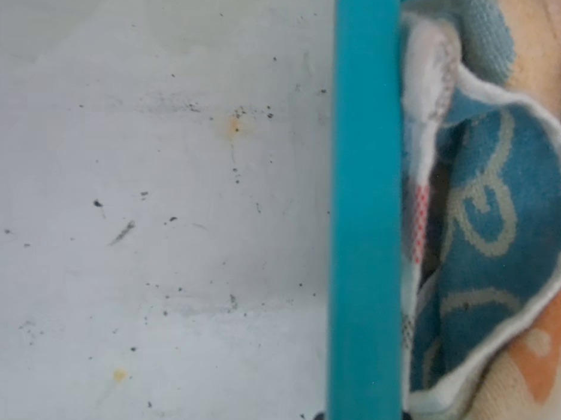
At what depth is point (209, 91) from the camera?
0.604 ft

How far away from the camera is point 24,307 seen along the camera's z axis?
0.171 metres

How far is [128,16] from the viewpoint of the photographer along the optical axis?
186 millimetres

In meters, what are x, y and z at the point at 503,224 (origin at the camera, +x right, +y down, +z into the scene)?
(0.055, 0.003, 0.090)

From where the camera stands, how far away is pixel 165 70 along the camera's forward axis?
184 mm

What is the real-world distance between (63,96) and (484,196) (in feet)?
0.541

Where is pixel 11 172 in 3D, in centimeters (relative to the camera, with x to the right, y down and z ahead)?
(-9.8, -1.4, 17.6)

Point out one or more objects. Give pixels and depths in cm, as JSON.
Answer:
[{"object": "teal perforated plastic basket", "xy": [367, 136], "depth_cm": 7.3}]

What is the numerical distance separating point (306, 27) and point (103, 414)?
0.171 m

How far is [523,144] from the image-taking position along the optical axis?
87 mm

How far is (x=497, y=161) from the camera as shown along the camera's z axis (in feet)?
0.299

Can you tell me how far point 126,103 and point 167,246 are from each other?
0.058 meters

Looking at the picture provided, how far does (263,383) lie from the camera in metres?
0.171

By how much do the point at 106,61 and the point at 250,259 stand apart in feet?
0.316

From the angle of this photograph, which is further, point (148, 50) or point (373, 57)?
point (148, 50)

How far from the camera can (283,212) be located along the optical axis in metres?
0.179

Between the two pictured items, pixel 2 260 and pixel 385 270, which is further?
pixel 2 260

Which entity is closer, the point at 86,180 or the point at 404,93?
the point at 404,93
